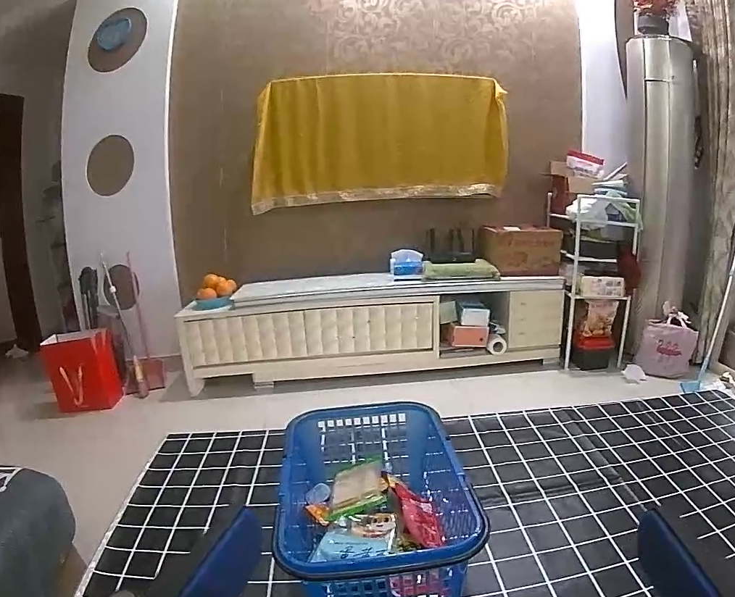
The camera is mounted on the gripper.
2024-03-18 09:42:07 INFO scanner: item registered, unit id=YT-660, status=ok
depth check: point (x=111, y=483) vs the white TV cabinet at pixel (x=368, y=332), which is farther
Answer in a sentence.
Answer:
Comparing point (x=111, y=483) with the white TV cabinet at pixel (x=368, y=332), the object at greater depth is the white TV cabinet at pixel (x=368, y=332).
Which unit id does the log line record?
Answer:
YT-660
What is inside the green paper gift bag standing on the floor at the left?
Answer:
The bag is red, not green, and its contents aren't visible.
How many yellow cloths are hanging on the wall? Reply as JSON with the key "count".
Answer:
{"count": 1}
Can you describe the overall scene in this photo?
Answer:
This is a living room with a long, pale low cabinet against a brown patterned wall, where a golden cloth hangs. In front, a blue basket holding packaged items sits on a black surface with a white grid pattern. A cluttered white rack and a tall silver cylindrical unit stand on the right.
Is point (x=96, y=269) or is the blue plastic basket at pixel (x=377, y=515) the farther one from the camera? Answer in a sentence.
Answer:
In terms of distance to the camera, between point (x=96, y=269) and the blue plastic basket at pixel (x=377, y=515) the larger belongs to point (x=96, y=269).
